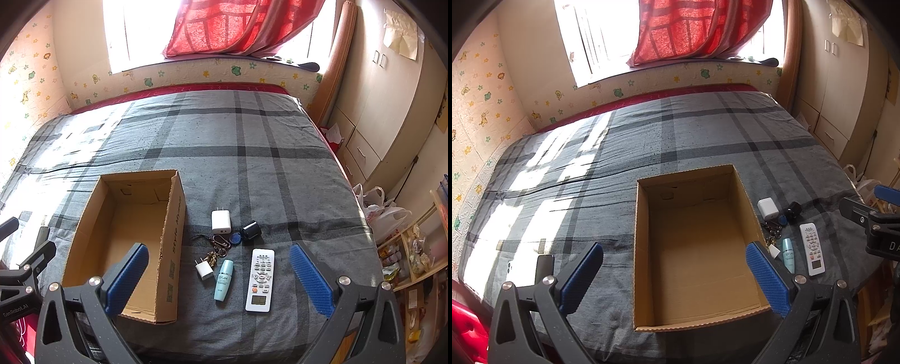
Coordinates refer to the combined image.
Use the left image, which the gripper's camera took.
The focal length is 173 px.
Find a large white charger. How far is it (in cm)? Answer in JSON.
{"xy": [221, 222], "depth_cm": 38.4}
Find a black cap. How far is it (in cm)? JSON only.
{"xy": [251, 230], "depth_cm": 36.0}
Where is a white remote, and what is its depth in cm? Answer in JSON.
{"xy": [260, 280], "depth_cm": 30.5}
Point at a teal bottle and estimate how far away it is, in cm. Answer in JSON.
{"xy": [223, 280], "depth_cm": 30.5}
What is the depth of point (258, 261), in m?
0.330
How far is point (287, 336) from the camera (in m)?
0.234
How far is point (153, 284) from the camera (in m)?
0.309
